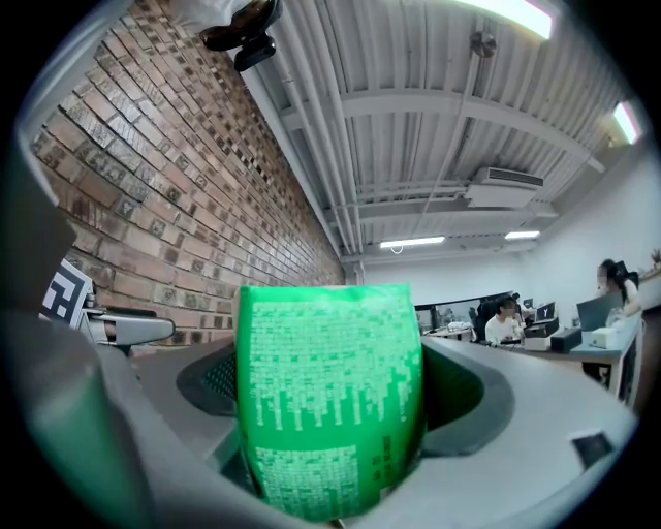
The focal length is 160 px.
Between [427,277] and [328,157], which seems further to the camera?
[427,277]

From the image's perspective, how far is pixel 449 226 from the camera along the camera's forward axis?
260.8 centimetres

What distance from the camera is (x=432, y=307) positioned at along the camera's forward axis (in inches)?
124.71

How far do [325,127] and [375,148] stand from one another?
812 millimetres

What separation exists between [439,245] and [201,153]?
3858mm

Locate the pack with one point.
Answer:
[328,393]

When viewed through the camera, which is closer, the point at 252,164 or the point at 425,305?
the point at 252,164

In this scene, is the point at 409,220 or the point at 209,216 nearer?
the point at 209,216

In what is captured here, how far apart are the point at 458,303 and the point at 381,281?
1.904 metres

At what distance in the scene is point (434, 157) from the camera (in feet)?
4.965

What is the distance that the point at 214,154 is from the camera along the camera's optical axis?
488 mm

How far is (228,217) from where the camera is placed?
23.55 inches

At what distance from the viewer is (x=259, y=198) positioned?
2.708 feet

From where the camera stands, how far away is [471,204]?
5.711 ft

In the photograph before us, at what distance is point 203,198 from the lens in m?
0.469

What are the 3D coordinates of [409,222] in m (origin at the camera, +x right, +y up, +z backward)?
(1.425, 0.734, -2.646)

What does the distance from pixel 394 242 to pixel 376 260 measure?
877 millimetres

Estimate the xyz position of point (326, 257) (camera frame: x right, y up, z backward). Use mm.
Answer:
(-75, 71, -2305)
